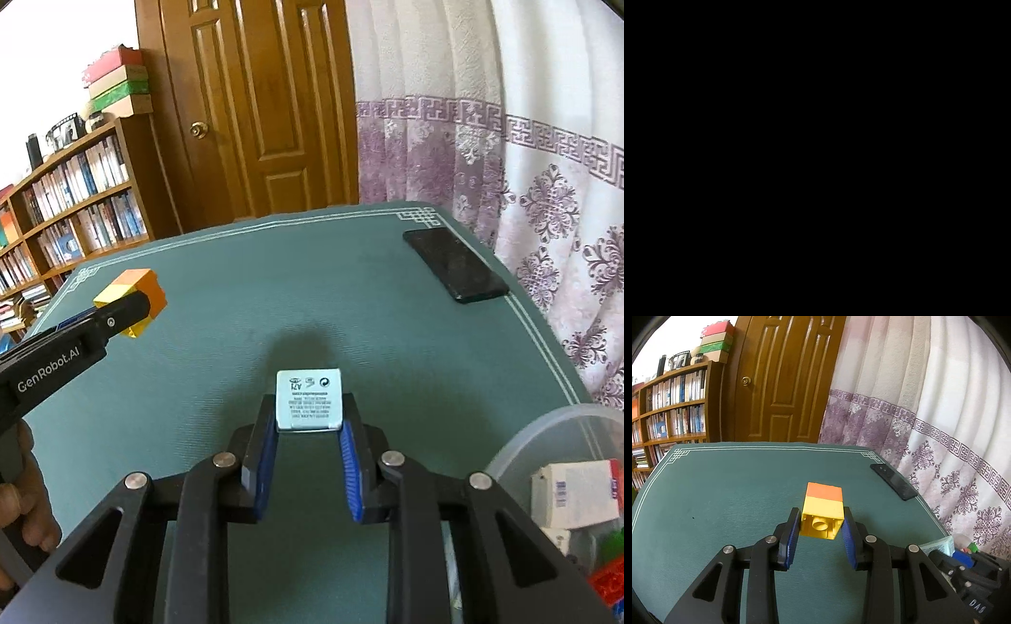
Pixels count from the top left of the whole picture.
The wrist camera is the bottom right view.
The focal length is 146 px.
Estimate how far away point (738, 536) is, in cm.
17.7
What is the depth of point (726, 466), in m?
0.297
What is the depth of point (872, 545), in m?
0.071
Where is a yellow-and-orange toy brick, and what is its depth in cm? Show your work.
Position in the image: (823, 508)
Edge pixels: (802, 508), (843, 514)
Apparent size = √((843 − 802)² + (514 − 508)²) = 41 px
Actual size ≈ 3.2 cm
Distance = focal length × actual size ÷ apparent size = 146 × 3.2 ÷ 41 = 11.4 cm
